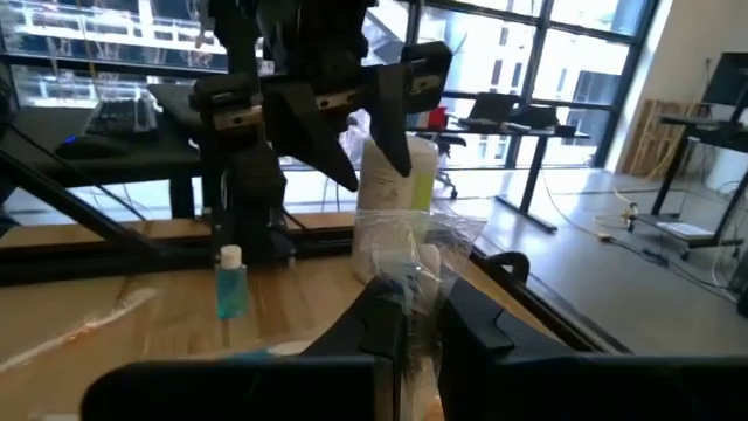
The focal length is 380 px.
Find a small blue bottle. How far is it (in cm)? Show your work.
Pixel: (231, 292)
Opposite edges: (217, 282), (247, 280)
Apparent size = sqrt((247 - 217)^2 + (282 - 280)^2) = 30 px
Real size ≈ 3.5 cm
Depth = focal length * real size / apparent size = 380 * 3.5 / 30 = 44.3 cm
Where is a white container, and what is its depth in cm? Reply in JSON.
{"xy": [390, 192], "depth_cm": 50.7}
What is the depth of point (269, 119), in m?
0.25
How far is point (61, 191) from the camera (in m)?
0.47
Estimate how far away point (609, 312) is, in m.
2.05
